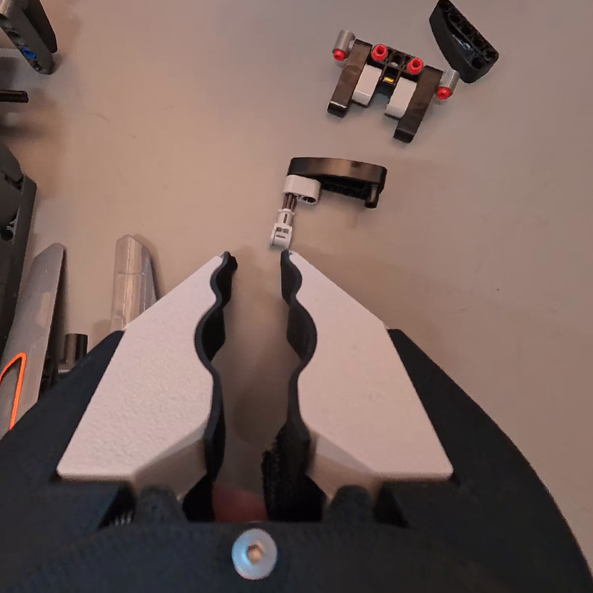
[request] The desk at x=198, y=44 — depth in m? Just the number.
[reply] 0.170
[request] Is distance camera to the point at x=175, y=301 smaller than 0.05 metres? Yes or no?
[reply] no
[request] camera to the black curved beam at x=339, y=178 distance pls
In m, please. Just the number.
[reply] 0.156
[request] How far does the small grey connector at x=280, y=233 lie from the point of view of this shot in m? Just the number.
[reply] 0.151
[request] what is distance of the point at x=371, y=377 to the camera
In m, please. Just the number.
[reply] 0.083
